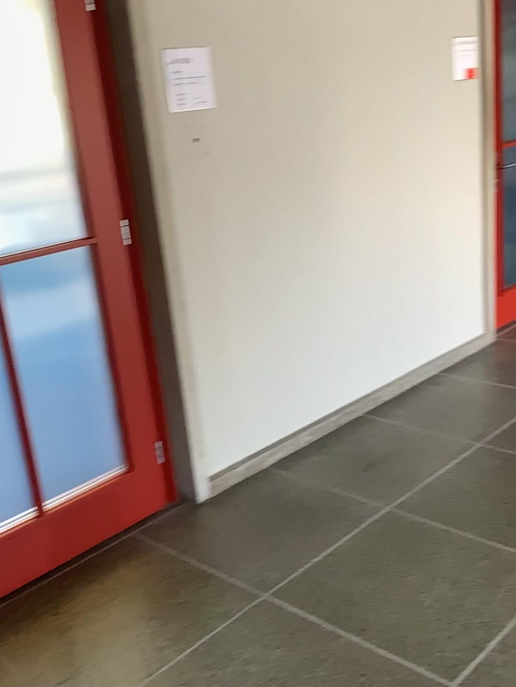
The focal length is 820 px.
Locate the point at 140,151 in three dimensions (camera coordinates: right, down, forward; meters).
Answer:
(-0.41, -0.68, 2.90)

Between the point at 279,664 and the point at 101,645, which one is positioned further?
the point at 101,645

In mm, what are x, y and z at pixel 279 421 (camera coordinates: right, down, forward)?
(95, 340, 3604)

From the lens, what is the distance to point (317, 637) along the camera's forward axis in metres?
2.40

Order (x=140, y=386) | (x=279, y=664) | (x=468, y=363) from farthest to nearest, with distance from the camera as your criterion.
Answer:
1. (x=468, y=363)
2. (x=140, y=386)
3. (x=279, y=664)

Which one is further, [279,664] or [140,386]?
[140,386]

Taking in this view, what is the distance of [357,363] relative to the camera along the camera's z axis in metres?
3.95

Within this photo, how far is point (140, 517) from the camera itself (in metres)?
3.17

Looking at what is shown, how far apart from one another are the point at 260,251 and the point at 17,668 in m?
1.78

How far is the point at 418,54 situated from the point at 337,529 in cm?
235

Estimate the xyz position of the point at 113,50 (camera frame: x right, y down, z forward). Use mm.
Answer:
(-487, -989, 2788)

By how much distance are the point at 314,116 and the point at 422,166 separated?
0.86 meters

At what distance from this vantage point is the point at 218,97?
3102 millimetres

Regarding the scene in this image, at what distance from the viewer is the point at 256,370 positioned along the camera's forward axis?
347 cm

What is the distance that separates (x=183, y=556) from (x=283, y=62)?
196 cm

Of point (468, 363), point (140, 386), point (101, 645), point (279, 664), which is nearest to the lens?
point (279, 664)

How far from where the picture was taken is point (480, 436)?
3.62 m

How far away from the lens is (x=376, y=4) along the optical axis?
12.1 ft

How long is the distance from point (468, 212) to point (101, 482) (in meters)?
2.58

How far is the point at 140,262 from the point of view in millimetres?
3007

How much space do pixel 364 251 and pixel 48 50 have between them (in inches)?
69.7

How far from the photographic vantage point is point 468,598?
8.23ft
